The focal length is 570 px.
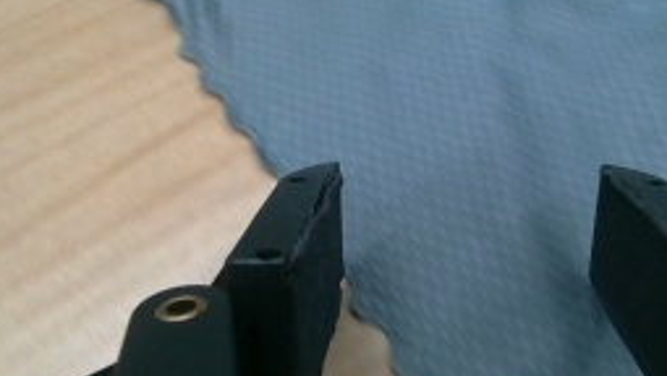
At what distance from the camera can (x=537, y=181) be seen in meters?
0.118

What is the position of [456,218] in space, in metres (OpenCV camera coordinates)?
(0.026, 0.006, 0.116)

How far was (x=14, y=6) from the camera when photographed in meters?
0.167

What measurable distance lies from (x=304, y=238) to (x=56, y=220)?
77 millimetres

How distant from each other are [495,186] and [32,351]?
0.315 feet

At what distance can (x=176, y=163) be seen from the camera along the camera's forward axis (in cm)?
13.3

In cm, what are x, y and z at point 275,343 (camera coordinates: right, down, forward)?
(-0.7, 1.9, 7.2)

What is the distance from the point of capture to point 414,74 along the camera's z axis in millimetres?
137

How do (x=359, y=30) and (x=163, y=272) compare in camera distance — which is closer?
(x=163, y=272)

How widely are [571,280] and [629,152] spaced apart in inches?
1.35

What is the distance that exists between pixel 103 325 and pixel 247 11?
0.281 feet

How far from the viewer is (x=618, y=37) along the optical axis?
0.134 meters

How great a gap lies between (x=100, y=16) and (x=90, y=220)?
0.206ft

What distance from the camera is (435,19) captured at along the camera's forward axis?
0.145 meters

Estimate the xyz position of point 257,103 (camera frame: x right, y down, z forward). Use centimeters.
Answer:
(-1.7, -2.0, 13.9)

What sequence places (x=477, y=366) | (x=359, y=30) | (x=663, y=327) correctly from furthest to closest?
(x=359, y=30), (x=477, y=366), (x=663, y=327)

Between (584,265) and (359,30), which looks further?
(359,30)

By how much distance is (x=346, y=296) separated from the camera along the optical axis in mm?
112

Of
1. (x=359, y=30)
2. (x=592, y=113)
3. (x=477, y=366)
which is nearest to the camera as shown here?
(x=477, y=366)

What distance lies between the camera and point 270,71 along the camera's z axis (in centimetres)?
14.3

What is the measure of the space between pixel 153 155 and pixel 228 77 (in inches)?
1.05

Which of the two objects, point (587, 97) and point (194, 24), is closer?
point (587, 97)

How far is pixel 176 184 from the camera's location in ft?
0.428
